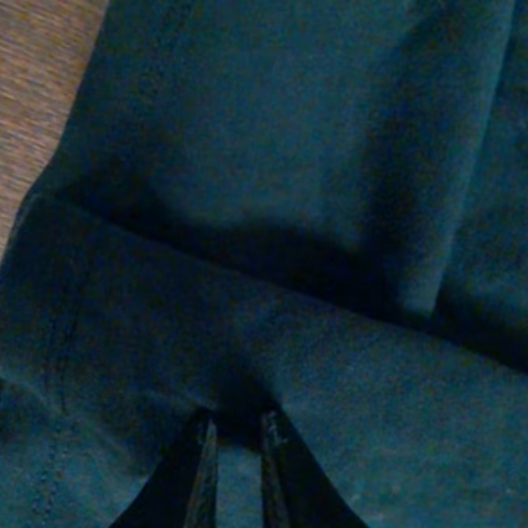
To line the gripper up with the dark green garment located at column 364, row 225, it needs to move 2.9 centimetres to the right.
The forward distance from the fingertips along the tool axis to the dark green garment is 3.4 centimetres.
To face the dark green garment head-on, the arm should shift in its camera frame up.
